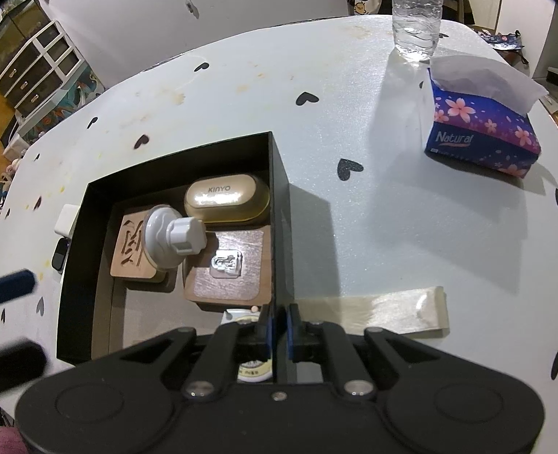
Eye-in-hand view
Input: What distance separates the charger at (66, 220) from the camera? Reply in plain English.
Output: 27.2 centimetres from the camera.
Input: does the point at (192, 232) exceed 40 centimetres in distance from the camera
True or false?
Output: false
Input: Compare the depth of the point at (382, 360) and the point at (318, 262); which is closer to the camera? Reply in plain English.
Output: The point at (382, 360) is nearer.
